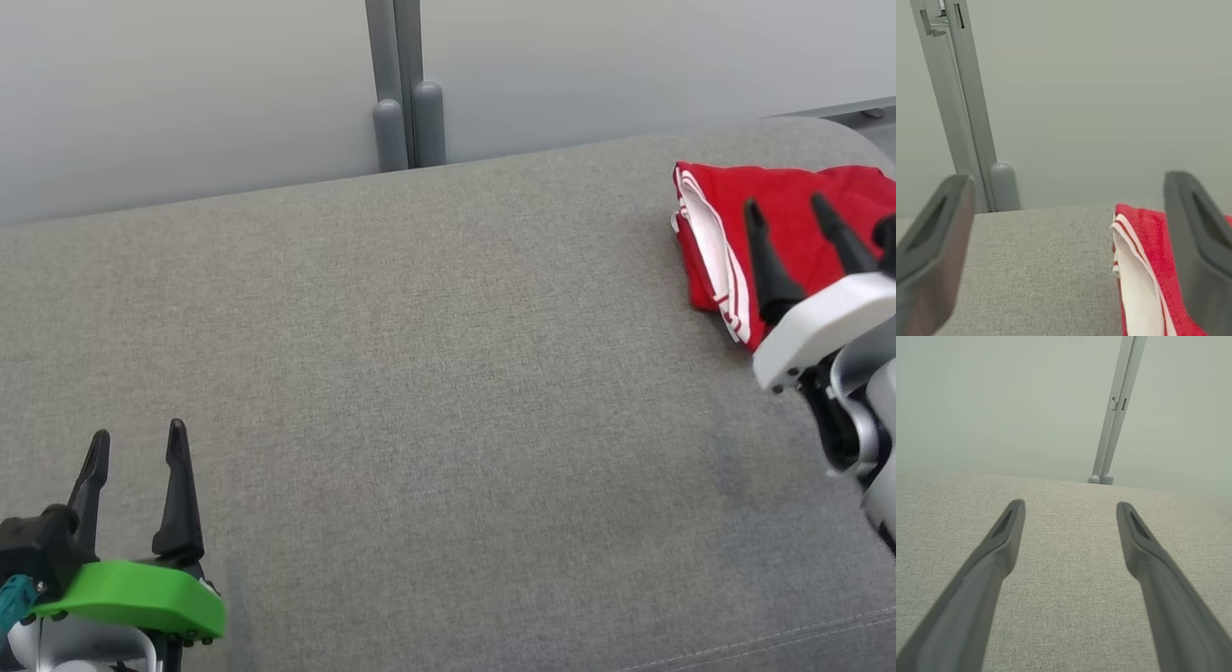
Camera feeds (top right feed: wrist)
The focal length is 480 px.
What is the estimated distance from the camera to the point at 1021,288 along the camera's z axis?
357 millimetres

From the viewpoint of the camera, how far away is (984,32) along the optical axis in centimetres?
65.3

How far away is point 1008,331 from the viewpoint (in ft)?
1.051

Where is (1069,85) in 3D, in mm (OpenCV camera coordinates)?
(8, -122, 698)

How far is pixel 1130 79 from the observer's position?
0.699 metres

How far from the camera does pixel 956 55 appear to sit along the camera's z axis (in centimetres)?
66.5

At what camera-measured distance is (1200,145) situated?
0.763 meters

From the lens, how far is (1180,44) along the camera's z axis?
0.676 metres

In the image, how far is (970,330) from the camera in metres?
0.324

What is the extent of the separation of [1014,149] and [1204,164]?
12.07 inches

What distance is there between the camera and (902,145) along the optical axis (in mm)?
724

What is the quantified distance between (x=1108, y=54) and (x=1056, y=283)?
0.410 m

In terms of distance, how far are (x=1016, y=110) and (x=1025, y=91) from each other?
3.5 centimetres

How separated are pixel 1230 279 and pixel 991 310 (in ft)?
0.928

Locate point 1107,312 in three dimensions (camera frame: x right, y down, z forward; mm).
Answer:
(29, 97, 330)

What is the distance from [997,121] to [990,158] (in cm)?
6.5

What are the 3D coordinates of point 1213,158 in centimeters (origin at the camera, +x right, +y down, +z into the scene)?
(23.9, -1.7, 77.6)

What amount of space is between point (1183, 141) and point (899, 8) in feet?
1.517
